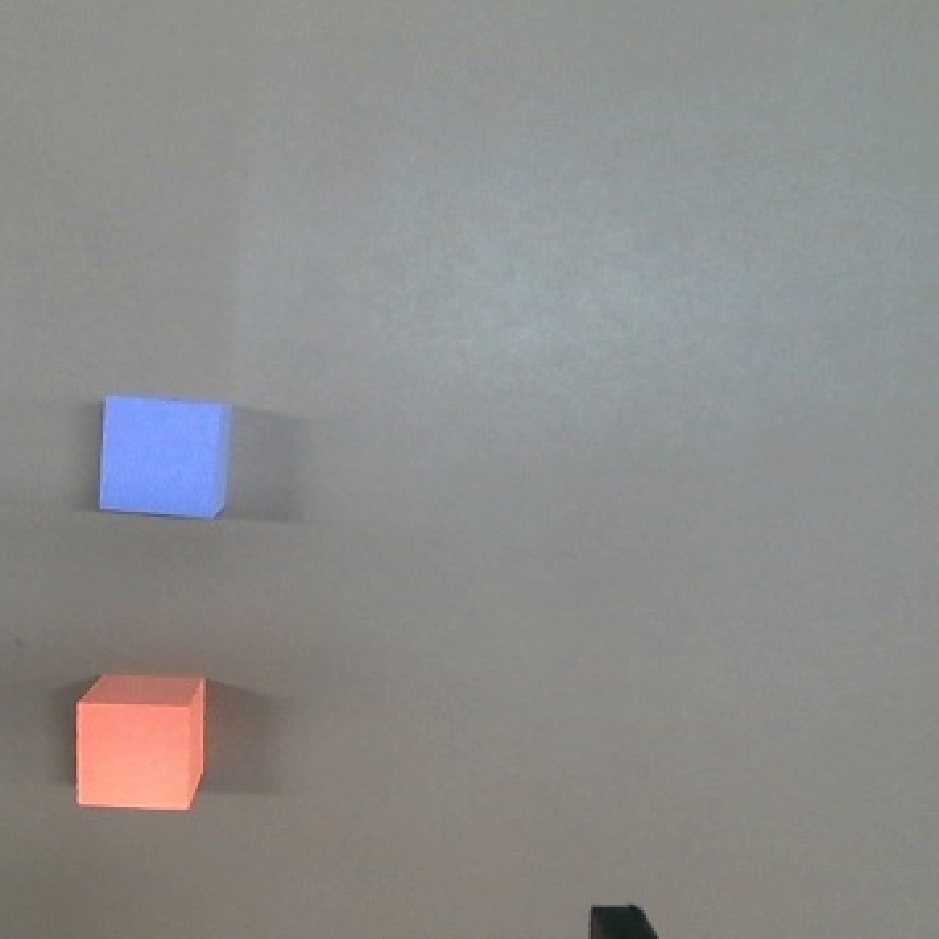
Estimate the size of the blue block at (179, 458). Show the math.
Actual size ≈ 6.4 cm
Endpoints: (103, 452), (226, 462)
Apparent size = √((226 - 103)² + (462 - 452)²) = 123 px
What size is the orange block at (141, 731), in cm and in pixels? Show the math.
Actual size ≈ 7.5 cm
Endpoints: (141, 676), (141, 808)
Apparent size = 808 - 676 = 132 px
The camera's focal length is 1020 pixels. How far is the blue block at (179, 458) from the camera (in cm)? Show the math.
Distance from the camera = focal length × actual size / apparent size = 1020 × 6.4 / 123 = 53.1 cm
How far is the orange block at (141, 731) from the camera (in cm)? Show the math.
Distance from the camera = focal length × actual size / apparent size = 1020 × 7.5 / 132 = 58.0 cm
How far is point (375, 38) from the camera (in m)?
0.551
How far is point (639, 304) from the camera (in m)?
0.574
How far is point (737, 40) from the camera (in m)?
0.551
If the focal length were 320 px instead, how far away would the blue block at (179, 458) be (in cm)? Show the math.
Distance from the camera = focal length × actual size / apparent size = 320 × 6.4 / 123 = 16.7 cm
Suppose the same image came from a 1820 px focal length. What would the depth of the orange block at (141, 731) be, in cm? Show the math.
Distance from the camera = focal length × actual size / apparent size = 1820 × 7.5 / 132 = 103.4 cm
